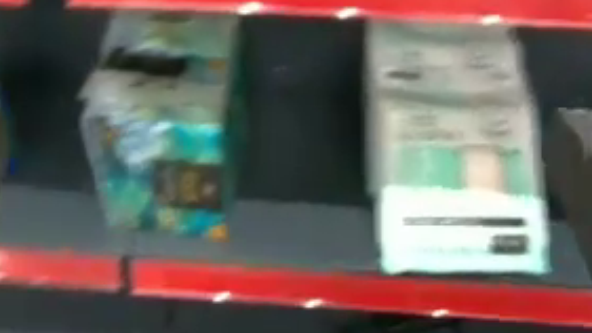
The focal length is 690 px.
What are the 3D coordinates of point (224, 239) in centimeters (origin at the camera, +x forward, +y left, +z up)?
(78.4, 8.1, -8.3)

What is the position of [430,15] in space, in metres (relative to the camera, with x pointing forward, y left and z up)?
(0.484, -0.091, 0.103)

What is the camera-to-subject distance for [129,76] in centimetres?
65.3

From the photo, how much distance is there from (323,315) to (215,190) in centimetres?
48.3

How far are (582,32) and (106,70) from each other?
58.8 centimetres

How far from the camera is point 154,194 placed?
726mm

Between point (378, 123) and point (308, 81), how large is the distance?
0.655 ft

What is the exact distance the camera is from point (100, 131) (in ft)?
2.15

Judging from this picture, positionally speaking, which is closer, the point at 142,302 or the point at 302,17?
the point at 302,17

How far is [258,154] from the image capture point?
2.873 ft

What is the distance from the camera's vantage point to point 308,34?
35.76 inches

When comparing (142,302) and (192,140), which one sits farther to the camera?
(142,302)

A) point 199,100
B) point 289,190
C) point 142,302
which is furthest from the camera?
point 142,302

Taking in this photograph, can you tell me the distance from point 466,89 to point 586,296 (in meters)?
0.26

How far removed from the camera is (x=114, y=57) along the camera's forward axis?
2.200 feet

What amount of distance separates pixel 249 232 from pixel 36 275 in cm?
24.7

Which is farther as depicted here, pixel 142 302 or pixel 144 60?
pixel 142 302

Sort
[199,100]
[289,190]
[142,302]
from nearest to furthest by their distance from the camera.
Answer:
[199,100], [289,190], [142,302]

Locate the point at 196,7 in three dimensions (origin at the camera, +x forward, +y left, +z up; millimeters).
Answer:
(479, 69, 110)

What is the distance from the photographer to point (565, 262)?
802mm

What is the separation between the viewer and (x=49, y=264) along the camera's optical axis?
0.76 meters

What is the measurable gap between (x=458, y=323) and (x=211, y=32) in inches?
26.87

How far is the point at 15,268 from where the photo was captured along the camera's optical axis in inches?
30.12
